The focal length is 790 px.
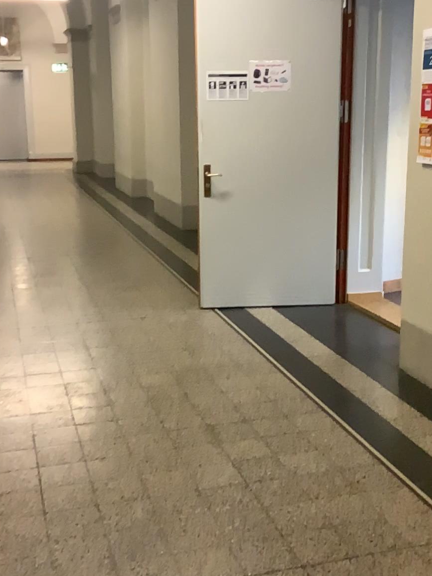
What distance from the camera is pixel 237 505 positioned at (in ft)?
10.1

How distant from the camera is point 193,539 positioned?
9.35 feet

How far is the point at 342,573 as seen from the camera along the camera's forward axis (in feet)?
8.65

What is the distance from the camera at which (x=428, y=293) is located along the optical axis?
4.21 metres

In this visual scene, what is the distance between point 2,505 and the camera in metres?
3.07

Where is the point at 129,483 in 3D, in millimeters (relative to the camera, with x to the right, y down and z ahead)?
(-351, 794, 3256)

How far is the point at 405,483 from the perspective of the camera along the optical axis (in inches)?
128

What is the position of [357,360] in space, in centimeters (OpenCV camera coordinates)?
(83, 42, 467)

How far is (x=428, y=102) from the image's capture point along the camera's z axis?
12.9 ft

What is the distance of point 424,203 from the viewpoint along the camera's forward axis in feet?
13.5

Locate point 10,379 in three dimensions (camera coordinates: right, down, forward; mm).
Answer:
(-1143, 505, 4428)

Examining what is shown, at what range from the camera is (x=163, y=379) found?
4450mm
